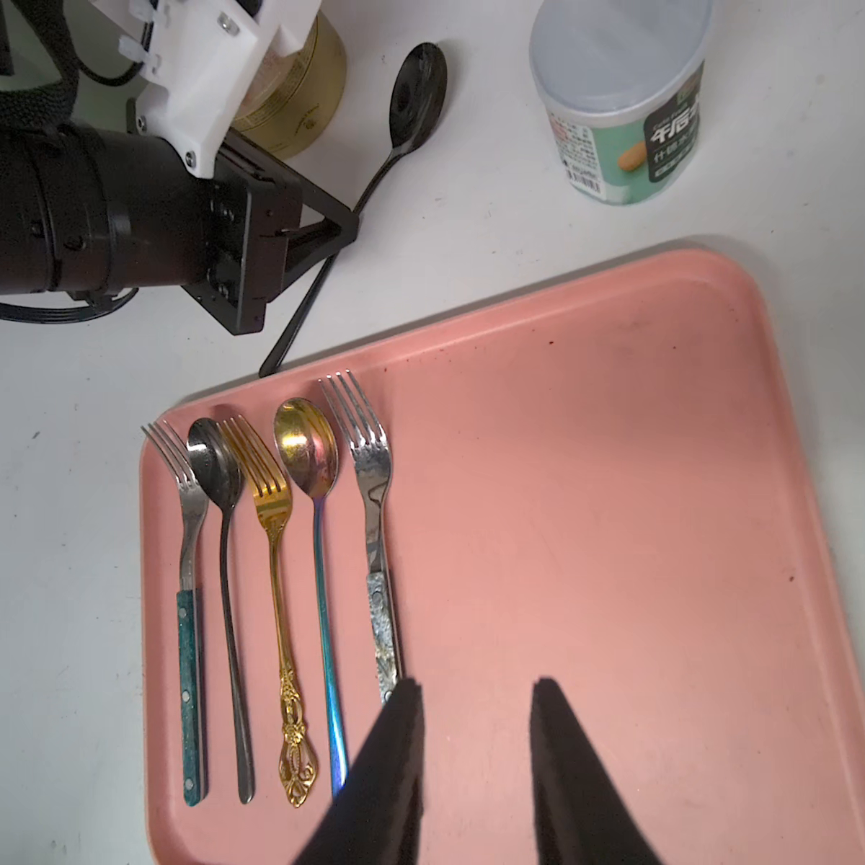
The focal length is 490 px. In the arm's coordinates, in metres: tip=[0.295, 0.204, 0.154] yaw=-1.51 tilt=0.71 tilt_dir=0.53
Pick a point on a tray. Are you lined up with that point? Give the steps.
Tray: at (608, 545)
Where the gripper would land if it went straight down: (586, 593)
Gap right in the picture ≈ 0.010 m
Gap up in the picture ≈ 0.020 m
Picture right, in the arm's axes = (cos(yaw), sin(yaw)) = (cos(-1.51), sin(-1.51)) = (0.061, -0.998)
Picture up, in the arm's axes = (-sin(yaw), cos(yaw)) = (0.998, 0.061)
Move = gap right × picture right + gap up × picture up = 0.010 × (0.061, -0.998) + 0.020 × (0.998, 0.061) = (0.021, -0.009) m
Target = tip + move = (0.295, 0.204) + (0.021, -0.009) = (0.316, 0.195) m
Distance to move = √(0.021² + (-0.009)²) = 0.023 m
Lined up (within 0.02 m)? 0.023 ≥ 0.02, so no
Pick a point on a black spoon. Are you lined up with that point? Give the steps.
Black spoon: at (421, 82)
Where the gripper would land if it went straight down: (586, 593)
Gap right in the picture ≈ -0.083 m
Gap up in the picture ≈ 0.261 m
Picture right, in the arm's axes = (cos(yaw), sin(yaw)) = (cos(-1.51), sin(-1.51)) = (0.061, -0.998)
Picture up, in the arm's axes = (-sin(yaw), cos(yaw)) = (0.998, 0.061)
Move = gap right × picture right + gap up × picture up = -0.083 × (0.061, -0.998) + 0.261 × (0.998, 0.061) = (0.255, 0.099) m
Target = tip + move = (0.295, 0.204) + (0.255, 0.099) = (0.550, 0.303) m
Distance to move = √(0.255² + 0.099²) = 0.274 m
Lined up (within 0.02 m)? 0.274 ≥ 0.02, so no
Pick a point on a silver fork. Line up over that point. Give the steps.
Silver fork: at (353, 412)
Where the gripper would land if it went straight down: (586, 593)
Gap right in the picture ≈ -0.131 m
Gap up in the picture ≈ 0.087 m
Picture right, in the arm's axes = (cos(yaw), sin(yaw)) = (cos(-1.51), sin(-1.51)) = (0.061, -0.998)
Picture up, in the arm's axes = (-sin(yaw), cos(yaw)) = (0.998, 0.061)
Move = gap right × picture right + gap up × picture up = -0.131 × (0.061, -0.998) + 0.087 × (0.998, 0.061) = (0.079, 0.136) m
Target = tip + move = (0.295, 0.204) + (0.079, 0.136) = (0.374, 0.340) m
Distance to move = √(0.079² + 0.136²) = 0.157 m
Lined up before the move (within 0.02 m)? 0.157 ≥ 0.02, so no
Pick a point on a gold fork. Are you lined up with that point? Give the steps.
Gold fork: at (257, 460)
Where the gripper would land if it went straight down: (586, 593)
Gap right in the picture ≈ -0.197 m
Gap up in the picture ≈ 0.062 m
Picture right, in the arm's axes = (cos(yaw), sin(yaw)) = (cos(-1.51), sin(-1.51)) = (0.061, -0.998)
Picture up, in the arm's axes = (-sin(yaw), cos(yaw)) = (0.998, 0.061)
Move = gap right × picture right + gap up × picture up = -0.197 × (0.061, -0.998) + 0.062 × (0.998, 0.061) = (0.050, 0.200) m
Target = tip + move = (0.295, 0.204) + (0.050, 0.200) = (0.345, 0.404) m
Distance to move = √(0.050² + 0.200²) = 0.206 m
Lined up (within 0.02 m)? 0.206 ≥ 0.02, so no
